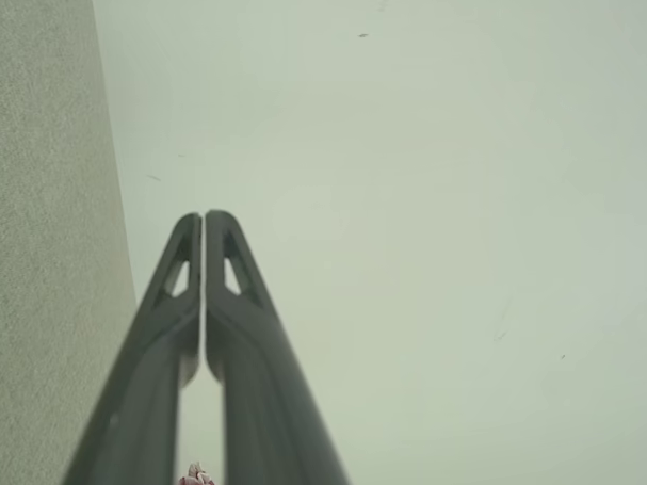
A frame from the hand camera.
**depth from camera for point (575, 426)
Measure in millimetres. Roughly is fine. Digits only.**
634

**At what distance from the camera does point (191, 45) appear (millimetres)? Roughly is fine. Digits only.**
425

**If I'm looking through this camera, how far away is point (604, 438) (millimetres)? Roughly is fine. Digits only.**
638

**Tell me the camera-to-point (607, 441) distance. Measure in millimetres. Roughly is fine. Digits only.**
640

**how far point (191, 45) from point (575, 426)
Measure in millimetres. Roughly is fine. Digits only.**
566

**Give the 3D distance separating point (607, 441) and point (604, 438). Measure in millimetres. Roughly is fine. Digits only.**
6

